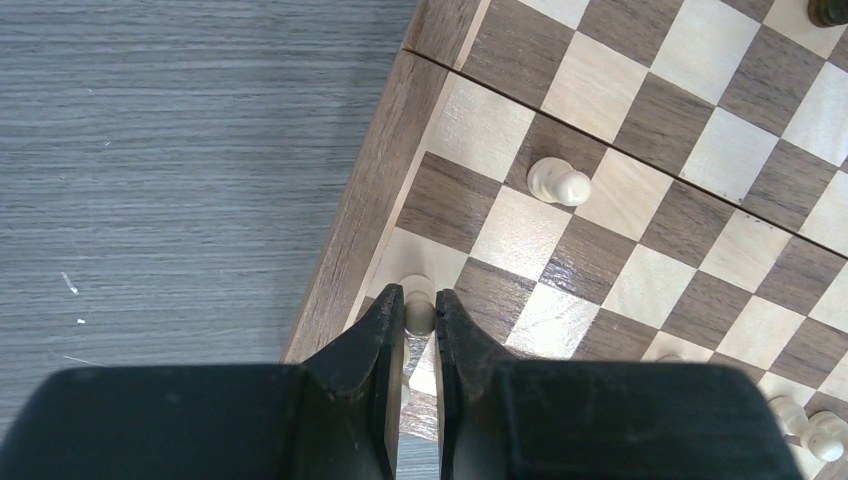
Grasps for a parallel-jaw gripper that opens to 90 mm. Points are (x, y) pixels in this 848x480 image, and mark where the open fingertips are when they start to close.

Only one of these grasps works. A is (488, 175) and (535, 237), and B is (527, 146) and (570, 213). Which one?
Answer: B

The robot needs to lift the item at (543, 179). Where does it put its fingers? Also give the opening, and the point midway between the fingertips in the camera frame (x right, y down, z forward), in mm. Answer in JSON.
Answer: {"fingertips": [[527, 226], [574, 128]], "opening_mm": 37, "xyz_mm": [45, -23, 153]}

